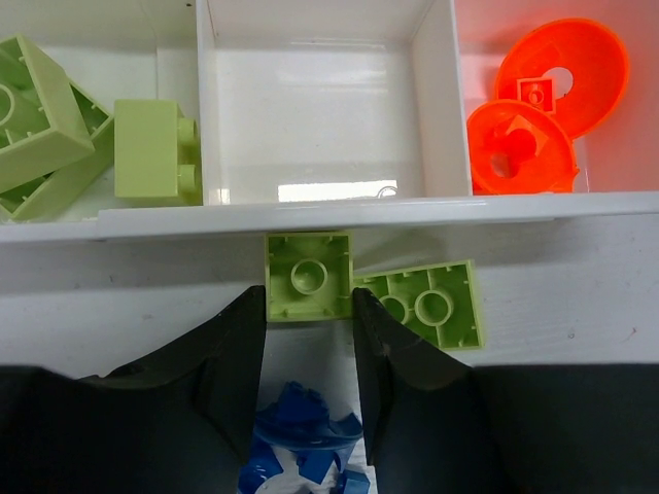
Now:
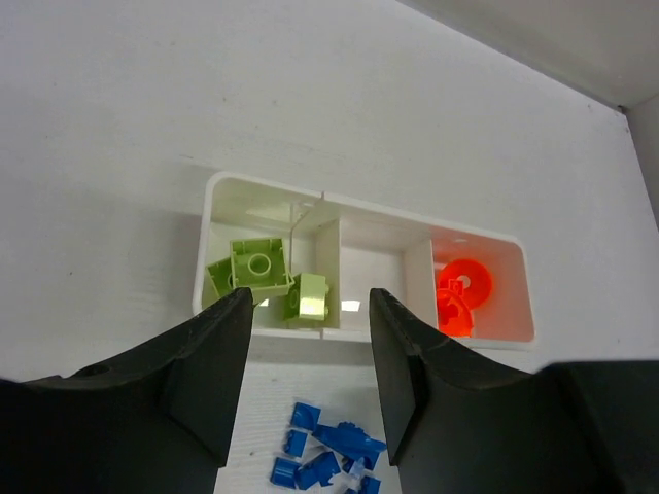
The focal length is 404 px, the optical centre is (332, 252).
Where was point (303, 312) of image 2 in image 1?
[122, 186]
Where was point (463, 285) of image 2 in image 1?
[555, 90]
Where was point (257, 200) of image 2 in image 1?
out of view
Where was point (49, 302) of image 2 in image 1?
out of view
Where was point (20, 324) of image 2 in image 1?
out of view
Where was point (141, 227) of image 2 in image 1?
out of view
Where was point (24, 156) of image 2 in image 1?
out of view
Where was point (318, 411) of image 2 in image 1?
hidden
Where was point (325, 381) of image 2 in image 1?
hidden
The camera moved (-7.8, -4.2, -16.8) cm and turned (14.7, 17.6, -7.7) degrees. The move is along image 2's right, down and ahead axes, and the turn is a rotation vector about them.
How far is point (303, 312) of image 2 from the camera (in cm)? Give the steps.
Match in image 1: (122, 186)
Lens distortion: small
Without the rotation = (122, 186) rotated by (-14.7, -17.6, 7.7) degrees = (-58, 244)
Shift in x = -58 - 303 = -361 px
Pixels from centre = -58 - 332 = -390 px
Depth = (focal length * move right - pixels from centre * move ahead) / shift = (404 * (-7.8) - (-390) * (-16.8)) / (-361) = (-3151.2 - 6552) / (-361) = -9703.2 / (-361) = 26.9 cm
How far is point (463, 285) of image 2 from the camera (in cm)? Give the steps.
Match in image 1: (555, 90)
Lens distortion: small
Without the rotation = (555, 90) rotated by (-14.7, -17.6, 7.7) degrees = (415, 231)
Shift in y = 231 - 285 = -54 px
Pixels from centre = 231 - 252 = -21 px
Depth = (focal length * move down - pixels from centre * move ahead) / shift = (404 * (-4.2) - (-21) * (-16.8)) / (-54) = (-1696.8 - 352.8) / (-54) = -2049.6 / (-54) = 38.0 cm
